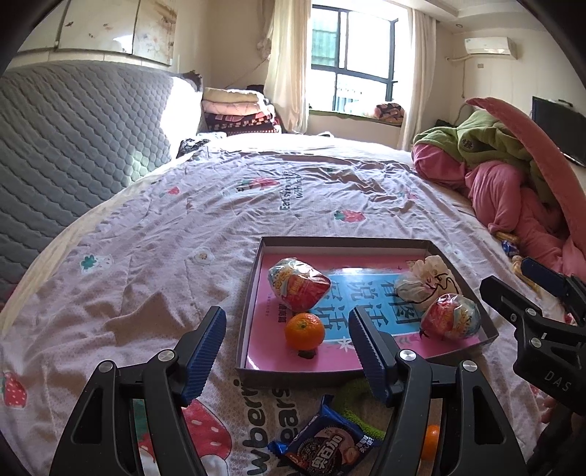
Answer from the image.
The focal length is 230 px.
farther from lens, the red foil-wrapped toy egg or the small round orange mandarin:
The red foil-wrapped toy egg
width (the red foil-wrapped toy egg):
0.068 metres
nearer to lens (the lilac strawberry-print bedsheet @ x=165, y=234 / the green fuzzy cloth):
The green fuzzy cloth
